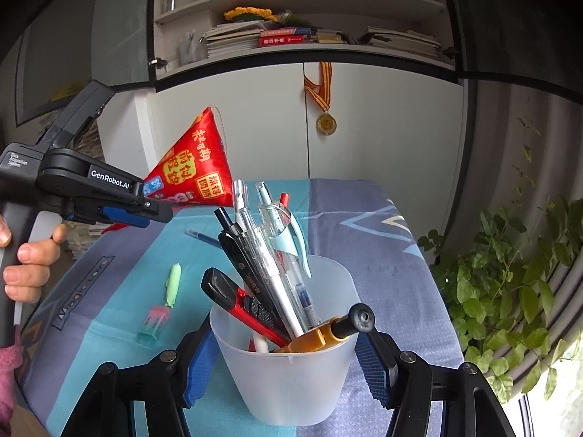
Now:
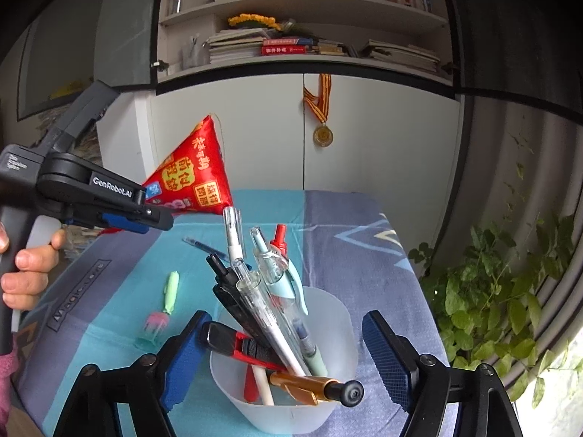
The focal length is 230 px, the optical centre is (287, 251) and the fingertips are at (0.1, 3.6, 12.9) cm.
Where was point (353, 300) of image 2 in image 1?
[361, 288]
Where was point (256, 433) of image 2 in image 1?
[258, 427]
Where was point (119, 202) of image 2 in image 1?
[116, 194]
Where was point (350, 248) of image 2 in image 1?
[357, 234]
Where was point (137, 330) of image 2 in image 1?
[139, 325]
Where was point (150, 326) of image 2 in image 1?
[151, 320]
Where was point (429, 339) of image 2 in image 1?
[441, 328]
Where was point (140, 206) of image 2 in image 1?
[138, 198]
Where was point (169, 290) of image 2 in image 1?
[171, 283]
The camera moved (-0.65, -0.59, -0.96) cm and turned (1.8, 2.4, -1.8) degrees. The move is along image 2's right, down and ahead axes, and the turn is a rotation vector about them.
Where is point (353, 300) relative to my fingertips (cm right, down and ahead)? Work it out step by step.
Same point in image 1: (361, 288)
Lens distortion: small
Without the rotation = (361, 288) rotated by (-1.8, -2.4, 1.8) degrees = (350, 297)
Disparity in x = 350 - 353 = -3 px, too small to triangulate
Depth by eye ≈ 24.4 cm
Right of the camera ≈ 7.3 cm
Down from the camera ≈ 5.5 cm
Offset = (right, down, depth) - fingertips = (7.3, 5.5, 24.4) - (0.1, 3.6, 12.9) = (7.2, 1.9, 11.5) cm
Is that point where the fingertips would close? no
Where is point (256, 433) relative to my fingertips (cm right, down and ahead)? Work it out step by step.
Same point in image 1: (258, 427)
Lens distortion: large, but it has little effect on this depth
Without the rotation = (258, 427) rotated by (-1.8, -2.4, 1.8) degrees = (241, 439)
Disparity in x = 241 - 256 = -15 px
Pixels from centre = 241 - 287 = -46 px
Depth = (focal length × move right - pixels from centre × move ahead) / disparity = (230 × (-0.65) - (-46) × (-0.96)) / (-15) = (-149.5 - 44.16) / (-15) = -193.66 / (-15) = 12.9 cm
Right of the camera ≈ -2.3 cm
Down from the camera ≈ 13.4 cm
Offset = (right, down, depth) - fingertips = (-2.3, 13.4, 12.9) - (0.1, 3.6, 12.9) = (-2.4, 9.8, 0.0) cm
Is that point where the fingertips would close? no
